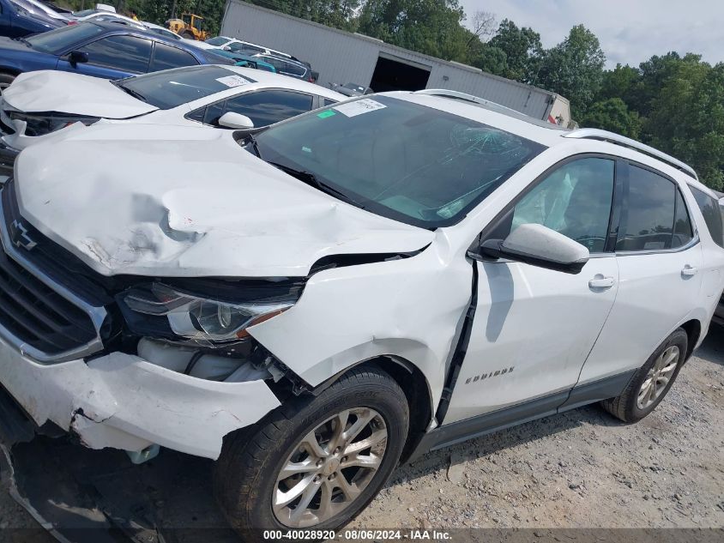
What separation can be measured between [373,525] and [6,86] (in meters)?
6.59

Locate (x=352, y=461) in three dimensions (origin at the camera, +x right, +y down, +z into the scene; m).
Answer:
(-0.04, 0.76, 2.53)

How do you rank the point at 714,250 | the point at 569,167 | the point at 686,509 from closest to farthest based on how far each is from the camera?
the point at 569,167 < the point at 686,509 < the point at 714,250

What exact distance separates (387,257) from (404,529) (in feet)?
4.37

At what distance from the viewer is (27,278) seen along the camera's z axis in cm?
222

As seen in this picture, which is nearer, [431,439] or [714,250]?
[431,439]

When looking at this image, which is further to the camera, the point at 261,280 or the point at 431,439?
the point at 431,439

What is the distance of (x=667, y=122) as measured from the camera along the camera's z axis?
6477 cm

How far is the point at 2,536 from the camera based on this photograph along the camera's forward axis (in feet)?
7.57

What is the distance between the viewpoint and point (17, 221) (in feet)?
7.71

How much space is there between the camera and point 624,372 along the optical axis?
159 inches

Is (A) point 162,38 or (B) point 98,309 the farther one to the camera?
(A) point 162,38

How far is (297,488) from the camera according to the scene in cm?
239

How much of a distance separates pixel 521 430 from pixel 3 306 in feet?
10.6

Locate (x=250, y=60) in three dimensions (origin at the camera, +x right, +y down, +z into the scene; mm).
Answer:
(-2951, -5561, 16639)

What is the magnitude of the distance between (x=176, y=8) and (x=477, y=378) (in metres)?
46.4

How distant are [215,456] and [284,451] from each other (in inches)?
10.2

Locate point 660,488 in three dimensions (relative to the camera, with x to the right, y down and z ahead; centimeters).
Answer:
(187, 136, 397)

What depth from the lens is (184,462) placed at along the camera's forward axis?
9.29 feet

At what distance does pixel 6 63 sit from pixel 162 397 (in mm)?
6525

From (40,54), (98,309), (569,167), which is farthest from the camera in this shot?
(40,54)

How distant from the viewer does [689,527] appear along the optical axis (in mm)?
3667

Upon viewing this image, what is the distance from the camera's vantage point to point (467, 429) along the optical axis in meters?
3.00
